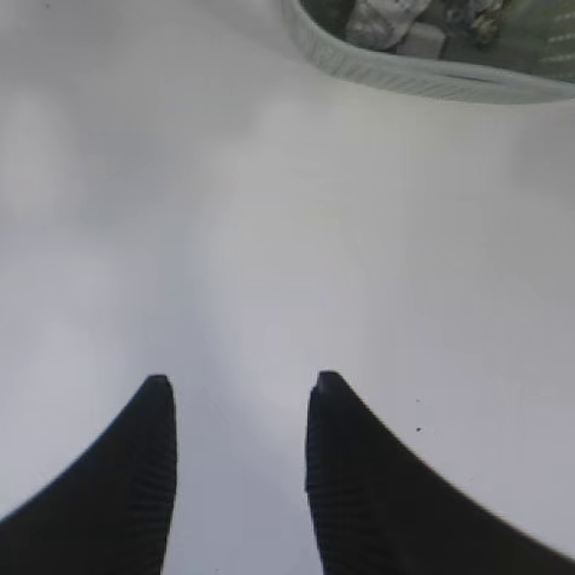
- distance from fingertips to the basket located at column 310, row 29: 14.1 cm
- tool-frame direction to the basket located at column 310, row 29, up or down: up
